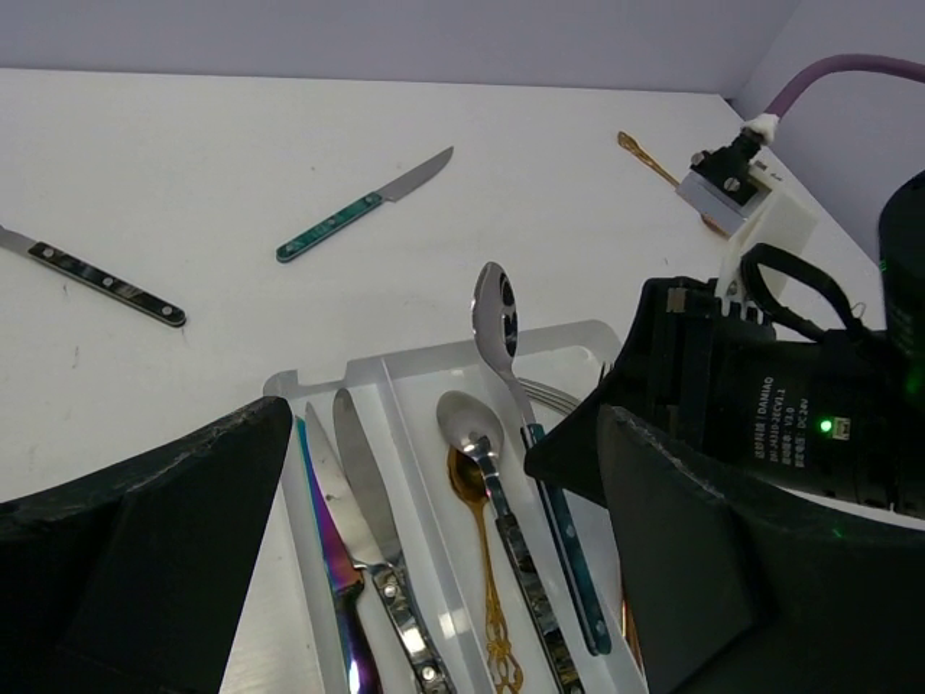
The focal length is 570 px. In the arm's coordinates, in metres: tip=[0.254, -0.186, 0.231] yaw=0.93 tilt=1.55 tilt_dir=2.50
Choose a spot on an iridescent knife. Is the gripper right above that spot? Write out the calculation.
Iridescent knife: pixel (344, 579)
Going straight down, the gripper lands at: (350, 611)
Offset right in the image ≈ -0.005 m
Offset up in the image ≈ 0.017 m
Image right, in the arm's axes = (cos(yaw), sin(yaw)) = (cos(0.93), sin(0.93)) = (0.598, 0.802)
Image up, in the arm's axes = (-sin(yaw), cos(yaw)) = (-0.802, 0.598)
Move = offset right × image right + offset up × image up = -0.005 × (0.598, 0.802) + 0.017 × (-0.802, 0.598) = (-0.017, 0.006) m
Goal = tip + move = (0.254, -0.186) + (-0.017, 0.006) = (0.237, -0.180) m
Distance to move = √((-0.017)² + 0.006²) = 0.018 m
Lined up (within 0.02 m)? 0.018 < 0.02, so yes
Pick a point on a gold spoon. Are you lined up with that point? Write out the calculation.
Gold spoon: pixel (467, 483)
Going straight down, the gripper lands at: (350, 611)
Offset right in the image ≈ 0.063 m
Offset up in the image ≈ 0.081 m
Image right, in the arm's axes = (cos(yaw), sin(yaw)) = (cos(0.93), sin(0.93)) = (0.598, 0.802)
Image up, in the arm's axes = (-sin(yaw), cos(yaw)) = (-0.802, 0.598)
Move = offset right × image right + offset up × image up = 0.063 × (0.598, 0.802) + 0.081 × (-0.802, 0.598) = (-0.027, 0.099) m
Goal = tip + move = (0.254, -0.186) + (-0.027, 0.099) = (0.227, -0.087) m
Distance to move = √((-0.027)² + 0.099²) = 0.103 m
Lined up (within 0.02 m)? 0.103 ≥ 0.02, so no
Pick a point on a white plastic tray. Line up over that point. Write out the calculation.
White plastic tray: pixel (396, 389)
Going straight down, the gripper lands at: (350, 611)
Offset right in the image ≈ 0.013 m
Offset up in the image ≈ 0.147 m
Image right, in the arm's axes = (cos(yaw), sin(yaw)) = (cos(0.93), sin(0.93)) = (0.598, 0.802)
Image up, in the arm's axes = (-sin(yaw), cos(yaw)) = (-0.802, 0.598)
Move = offset right × image right + offset up × image up = 0.013 × (0.598, 0.802) + 0.147 × (-0.802, 0.598) = (-0.110, 0.098) m
Goal = tip + move = (0.254, -0.186) + (-0.110, 0.098) = (0.144, -0.088) m
Distance to move = √((-0.110)² + 0.098²) = 0.147 m
Already lined up (within 0.02 m)? 0.147 ≥ 0.02, so no
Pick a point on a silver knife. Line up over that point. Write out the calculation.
Silver knife: pixel (409, 181)
Going straight down, the gripper lands at: (350, 611)
Offset right in the image ≈ 0.004 m
Offset up in the image ≈ 0.379 m
Image right, in the arm's axes = (cos(yaw), sin(yaw)) = (cos(0.93), sin(0.93)) = (0.598, 0.802)
Image up, in the arm's axes = (-sin(yaw), cos(yaw)) = (-0.802, 0.598)
Move = offset right × image right + offset up × image up = 0.004 × (0.598, 0.802) + 0.379 × (-0.802, 0.598) = (-0.302, 0.230) m
Goal = tip + move = (0.254, -0.186) + (-0.302, 0.230) = (-0.048, 0.044) m
Distance to move = √((-0.302)² + 0.230²) = 0.380 m
Already lined up (within 0.02 m)? 0.380 ≥ 0.02, so no
